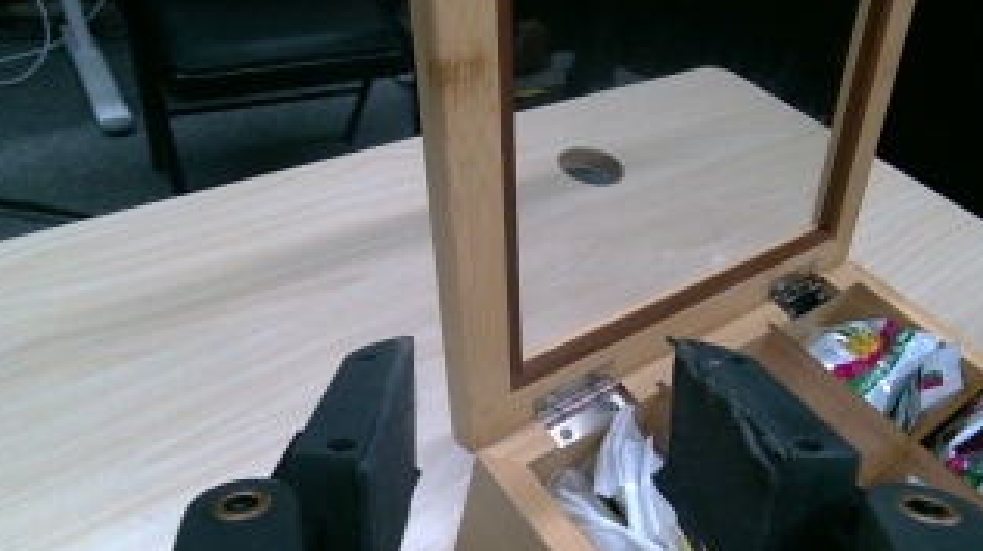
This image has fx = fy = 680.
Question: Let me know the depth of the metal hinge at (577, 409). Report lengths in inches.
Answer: Roughly 9.7 in

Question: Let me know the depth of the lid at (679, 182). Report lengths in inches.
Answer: Roughly 9.7 in

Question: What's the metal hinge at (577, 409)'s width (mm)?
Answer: Roughly 19 mm

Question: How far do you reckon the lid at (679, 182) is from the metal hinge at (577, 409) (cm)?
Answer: Roughly 9.1 cm

